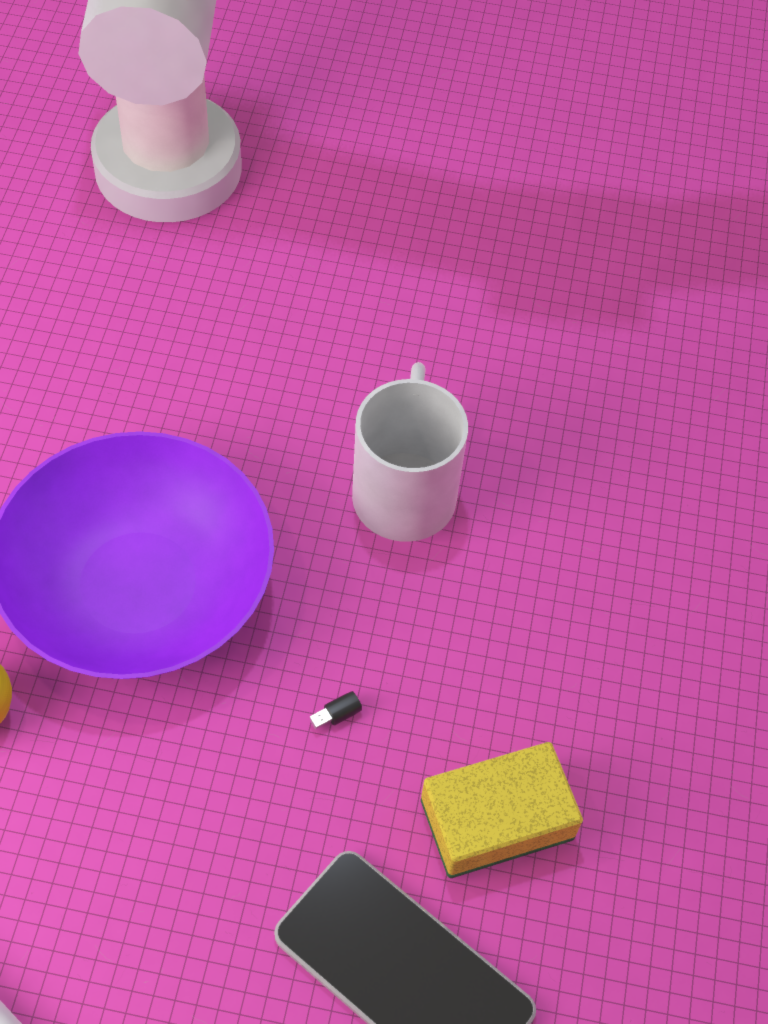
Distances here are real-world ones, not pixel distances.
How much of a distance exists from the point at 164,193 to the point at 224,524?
29.9cm

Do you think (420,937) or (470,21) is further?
(470,21)

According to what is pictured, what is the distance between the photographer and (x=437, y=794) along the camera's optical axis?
0.940 meters

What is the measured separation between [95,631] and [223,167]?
1.329 ft

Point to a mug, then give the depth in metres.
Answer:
(408, 440), 1.094 metres

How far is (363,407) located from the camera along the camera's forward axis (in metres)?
1.022

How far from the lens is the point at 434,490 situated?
1024 millimetres

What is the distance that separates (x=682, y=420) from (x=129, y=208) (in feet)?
1.531

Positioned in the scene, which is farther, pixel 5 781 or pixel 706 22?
pixel 706 22

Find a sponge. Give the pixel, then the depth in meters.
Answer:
[500,809], 0.936 meters

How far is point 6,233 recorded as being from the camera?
120.6cm

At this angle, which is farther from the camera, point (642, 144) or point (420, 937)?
point (642, 144)

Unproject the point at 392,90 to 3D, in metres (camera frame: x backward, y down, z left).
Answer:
(-1.308, -0.364, -0.007)

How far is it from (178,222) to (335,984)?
2.032ft

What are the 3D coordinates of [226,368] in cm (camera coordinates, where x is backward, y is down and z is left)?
(-114.6, -10.9, 11.9)

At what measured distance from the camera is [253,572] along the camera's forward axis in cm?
102.2

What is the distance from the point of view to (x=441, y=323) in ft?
3.865

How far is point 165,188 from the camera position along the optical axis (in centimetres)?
119.1

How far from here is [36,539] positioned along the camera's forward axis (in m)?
1.038
